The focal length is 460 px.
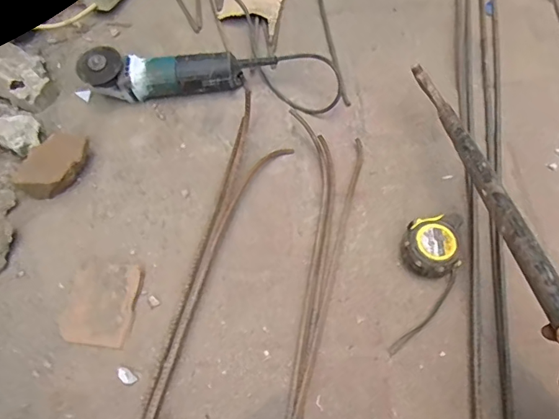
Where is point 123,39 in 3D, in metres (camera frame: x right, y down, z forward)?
(-0.301, -0.329, 0.885)

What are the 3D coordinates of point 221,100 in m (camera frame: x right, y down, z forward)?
(-0.098, -0.185, 0.778)

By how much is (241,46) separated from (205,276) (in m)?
0.451

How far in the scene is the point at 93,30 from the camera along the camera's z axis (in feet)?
2.943

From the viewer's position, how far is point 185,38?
0.882 metres

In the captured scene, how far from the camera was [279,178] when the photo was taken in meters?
0.696

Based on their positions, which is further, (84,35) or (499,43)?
(84,35)

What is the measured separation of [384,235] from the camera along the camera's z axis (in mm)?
635

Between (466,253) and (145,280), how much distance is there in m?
0.434

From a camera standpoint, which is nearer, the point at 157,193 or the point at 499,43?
the point at 157,193

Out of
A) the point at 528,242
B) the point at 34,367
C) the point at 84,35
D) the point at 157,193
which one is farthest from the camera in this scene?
the point at 84,35

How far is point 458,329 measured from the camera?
56.2 cm

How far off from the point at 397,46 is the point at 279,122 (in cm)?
27.0

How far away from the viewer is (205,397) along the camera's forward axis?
1.774ft

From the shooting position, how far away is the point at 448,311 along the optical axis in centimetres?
57.5

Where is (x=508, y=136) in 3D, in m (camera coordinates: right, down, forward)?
(0.350, -0.111, 0.699)

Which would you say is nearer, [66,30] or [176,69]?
[176,69]

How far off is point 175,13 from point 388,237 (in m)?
0.624

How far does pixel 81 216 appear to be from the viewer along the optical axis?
69.1 cm

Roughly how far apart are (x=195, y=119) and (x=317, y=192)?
0.824ft

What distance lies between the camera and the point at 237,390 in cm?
54.3

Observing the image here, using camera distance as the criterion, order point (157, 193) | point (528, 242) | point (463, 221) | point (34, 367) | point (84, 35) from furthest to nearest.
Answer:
point (84, 35) → point (157, 193) → point (463, 221) → point (34, 367) → point (528, 242)

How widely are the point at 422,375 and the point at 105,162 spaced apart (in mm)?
564
